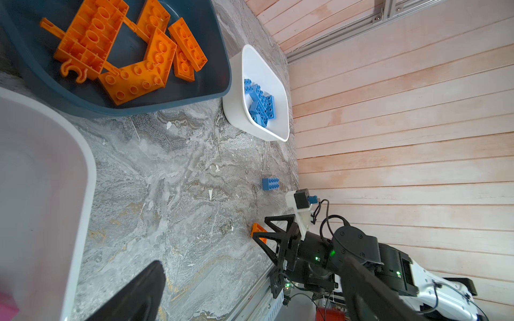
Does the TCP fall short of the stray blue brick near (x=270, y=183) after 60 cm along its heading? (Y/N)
N.
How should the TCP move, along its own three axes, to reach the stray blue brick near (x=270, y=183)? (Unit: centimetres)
Right: 5.8 cm, down: 18.0 cm, forward: 36.8 cm.
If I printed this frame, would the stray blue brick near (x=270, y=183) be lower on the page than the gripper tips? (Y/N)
N.
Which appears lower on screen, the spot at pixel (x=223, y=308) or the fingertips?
The spot at pixel (x=223, y=308).
